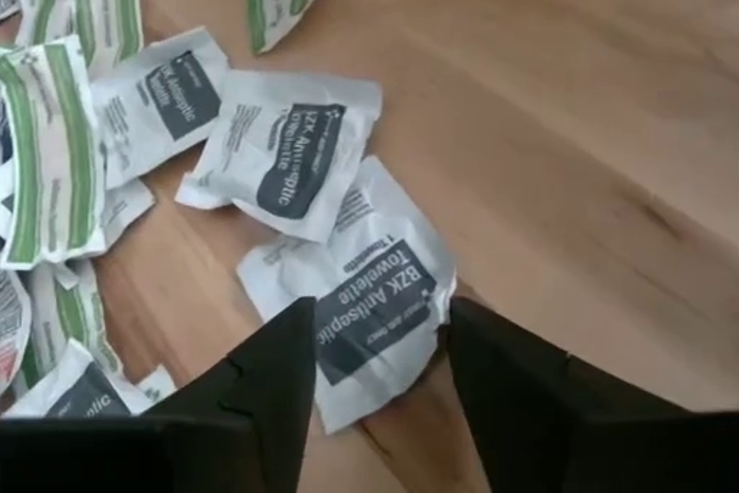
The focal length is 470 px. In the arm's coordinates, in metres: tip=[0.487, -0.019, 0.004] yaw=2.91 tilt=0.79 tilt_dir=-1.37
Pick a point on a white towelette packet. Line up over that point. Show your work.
White towelette packet: pixel (357, 269)
Where the gripper would land: (394, 315)
Gap right in the picture ≈ -0.009 m
Gap up in the picture ≈ 0.012 m
Picture right, in the arm's axes = (cos(yaw), sin(yaw)) = (cos(2.91), sin(2.91)) = (-0.973, 0.230)
Picture up, in the arm's axes = (-sin(yaw), cos(yaw)) = (-0.230, -0.973)
Move = gap right * picture right + gap up * picture up = -0.009 * (-0.973, 0.230) + 0.012 * (-0.230, -0.973) = (0.006, -0.014) m
Target = tip + move = (0.487, -0.019) + (0.006, -0.014) = (0.493, -0.033) m
Length of the move = sqrt(0.006^2 + (-0.014)^2) = 0.015 m
Lined up already (within 0.02 m)? 0.015 < 0.02, so yes
